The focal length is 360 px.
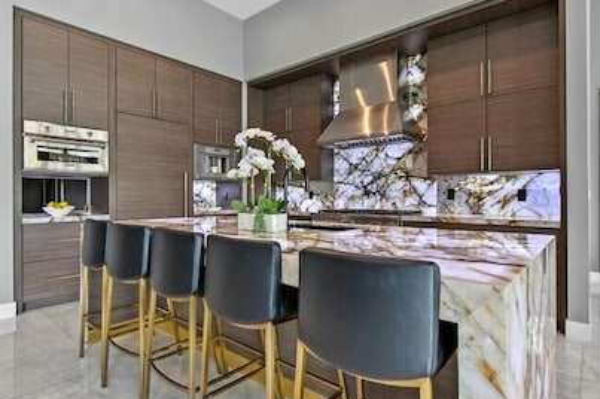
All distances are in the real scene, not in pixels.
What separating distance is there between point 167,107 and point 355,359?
3922 millimetres

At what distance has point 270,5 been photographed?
458 cm

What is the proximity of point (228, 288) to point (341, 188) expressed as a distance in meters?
3.52

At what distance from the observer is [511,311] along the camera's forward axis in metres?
0.82

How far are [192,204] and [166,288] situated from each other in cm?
300

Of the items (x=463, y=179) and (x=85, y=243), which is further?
(x=463, y=179)

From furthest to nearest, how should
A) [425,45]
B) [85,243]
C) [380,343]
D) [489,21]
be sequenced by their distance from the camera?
[425,45]
[489,21]
[85,243]
[380,343]

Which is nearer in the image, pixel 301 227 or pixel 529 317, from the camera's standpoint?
pixel 529 317

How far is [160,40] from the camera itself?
4.07 m

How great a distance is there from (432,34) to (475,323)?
3.24 meters

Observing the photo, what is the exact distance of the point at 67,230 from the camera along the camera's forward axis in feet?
11.3

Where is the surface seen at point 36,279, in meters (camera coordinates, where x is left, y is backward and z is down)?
(2.31, -3.26, 0.69)

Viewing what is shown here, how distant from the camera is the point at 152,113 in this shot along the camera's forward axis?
4041mm

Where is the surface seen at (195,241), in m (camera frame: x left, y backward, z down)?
(0.44, -1.55, 0.18)

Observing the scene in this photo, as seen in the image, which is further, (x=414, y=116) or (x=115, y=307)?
(x=414, y=116)

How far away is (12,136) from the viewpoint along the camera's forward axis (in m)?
3.09

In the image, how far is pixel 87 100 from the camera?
353 centimetres

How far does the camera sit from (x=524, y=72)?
287 cm

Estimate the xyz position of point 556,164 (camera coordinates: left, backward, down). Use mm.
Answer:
(-1968, -2700, -273)

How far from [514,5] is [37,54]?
160 inches

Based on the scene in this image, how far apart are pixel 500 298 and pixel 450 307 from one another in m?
0.12

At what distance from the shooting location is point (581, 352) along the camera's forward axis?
7.67 feet

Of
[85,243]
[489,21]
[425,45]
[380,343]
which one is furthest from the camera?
[425,45]
